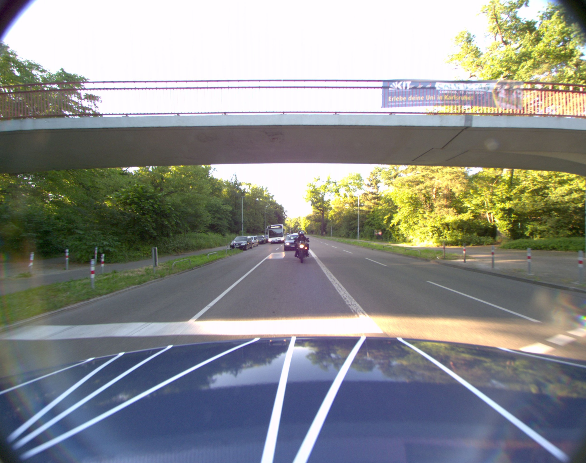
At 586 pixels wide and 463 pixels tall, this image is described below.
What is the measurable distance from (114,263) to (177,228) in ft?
16.9

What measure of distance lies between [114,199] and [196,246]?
7.52 m

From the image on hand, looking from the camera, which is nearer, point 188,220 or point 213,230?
point 188,220

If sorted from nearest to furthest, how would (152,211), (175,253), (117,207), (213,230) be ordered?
(117,207), (152,211), (175,253), (213,230)

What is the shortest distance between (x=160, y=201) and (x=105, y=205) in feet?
13.6

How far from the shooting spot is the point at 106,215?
11886mm

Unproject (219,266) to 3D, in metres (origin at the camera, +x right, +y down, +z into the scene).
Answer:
(-4.16, 1.80, 11.45)

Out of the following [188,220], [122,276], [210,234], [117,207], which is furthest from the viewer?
[210,234]

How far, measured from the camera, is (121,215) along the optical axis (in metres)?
13.0

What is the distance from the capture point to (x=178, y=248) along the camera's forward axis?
17473 mm

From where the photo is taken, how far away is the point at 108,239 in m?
11.3

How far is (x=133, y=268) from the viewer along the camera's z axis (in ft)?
34.6

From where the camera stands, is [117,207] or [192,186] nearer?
[117,207]

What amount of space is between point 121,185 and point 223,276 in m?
13.7

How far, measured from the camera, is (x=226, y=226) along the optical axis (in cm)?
3281

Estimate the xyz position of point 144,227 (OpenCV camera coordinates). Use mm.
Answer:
(-9741, -372, 13367)

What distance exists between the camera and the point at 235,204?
45.5 meters

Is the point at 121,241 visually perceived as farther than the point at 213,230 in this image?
No

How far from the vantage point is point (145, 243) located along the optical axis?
14.0 metres

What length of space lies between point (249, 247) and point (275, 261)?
34.6ft

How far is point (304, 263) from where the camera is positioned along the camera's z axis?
10508mm

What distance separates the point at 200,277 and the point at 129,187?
41.5 ft

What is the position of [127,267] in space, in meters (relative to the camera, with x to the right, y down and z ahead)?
(-8.78, 1.76, 10.87)
